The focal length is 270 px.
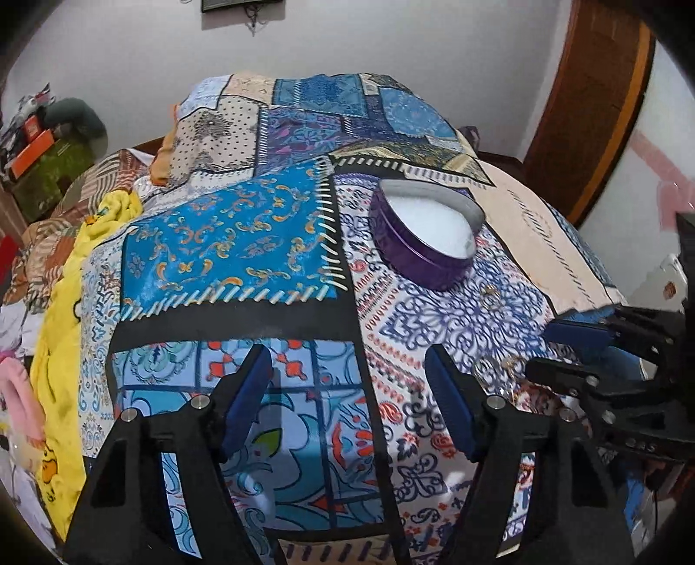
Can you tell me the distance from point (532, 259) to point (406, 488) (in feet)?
0.820

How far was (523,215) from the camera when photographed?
29.8 cm

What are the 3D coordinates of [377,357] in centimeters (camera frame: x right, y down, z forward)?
(1.8, 4.8, 16.1)

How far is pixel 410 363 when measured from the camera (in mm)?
158

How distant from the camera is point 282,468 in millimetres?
113

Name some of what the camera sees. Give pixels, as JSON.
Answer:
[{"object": "white wall", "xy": [391, 39]}, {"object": "wooden door", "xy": [595, 100]}]

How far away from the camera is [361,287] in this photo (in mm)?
191

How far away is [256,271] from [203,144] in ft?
1.348

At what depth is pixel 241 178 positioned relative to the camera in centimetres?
40.9

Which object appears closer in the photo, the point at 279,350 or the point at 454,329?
the point at 279,350

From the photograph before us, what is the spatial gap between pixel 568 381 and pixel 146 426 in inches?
7.62

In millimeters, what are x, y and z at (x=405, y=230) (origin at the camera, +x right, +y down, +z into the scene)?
(38, -33, 177)

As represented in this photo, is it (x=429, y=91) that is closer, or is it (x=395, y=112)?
(x=395, y=112)

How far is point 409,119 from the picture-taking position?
0.623 m

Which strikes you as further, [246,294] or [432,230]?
[432,230]

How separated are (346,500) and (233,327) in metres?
0.117

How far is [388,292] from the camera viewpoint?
0.627 ft

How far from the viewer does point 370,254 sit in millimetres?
215
